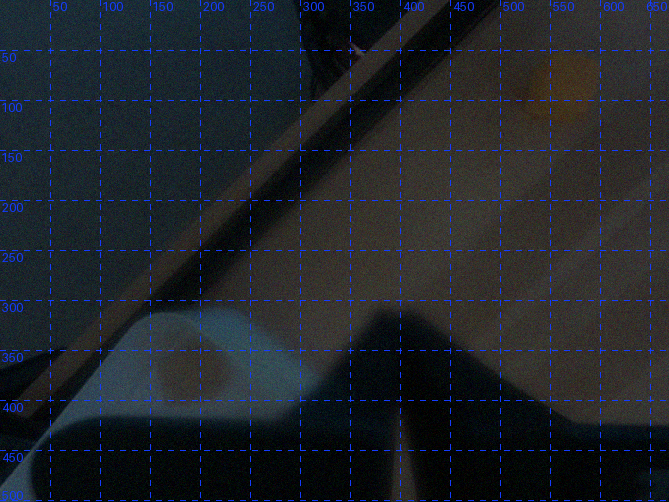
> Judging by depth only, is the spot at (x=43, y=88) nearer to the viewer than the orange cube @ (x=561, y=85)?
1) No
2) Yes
1
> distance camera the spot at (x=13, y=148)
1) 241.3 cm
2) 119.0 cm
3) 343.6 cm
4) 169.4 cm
2
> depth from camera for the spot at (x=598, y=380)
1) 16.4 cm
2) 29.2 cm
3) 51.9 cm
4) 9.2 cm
2
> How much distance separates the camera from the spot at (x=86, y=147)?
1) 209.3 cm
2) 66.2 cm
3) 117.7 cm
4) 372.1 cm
3
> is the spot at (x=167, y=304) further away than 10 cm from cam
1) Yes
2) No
1
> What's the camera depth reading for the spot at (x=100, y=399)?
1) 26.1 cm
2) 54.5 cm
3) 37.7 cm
1
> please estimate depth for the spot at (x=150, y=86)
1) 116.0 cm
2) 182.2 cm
1
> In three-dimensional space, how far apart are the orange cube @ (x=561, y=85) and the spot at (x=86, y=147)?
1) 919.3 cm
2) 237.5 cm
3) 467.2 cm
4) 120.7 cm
4
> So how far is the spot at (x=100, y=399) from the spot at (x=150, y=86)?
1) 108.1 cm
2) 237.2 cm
1
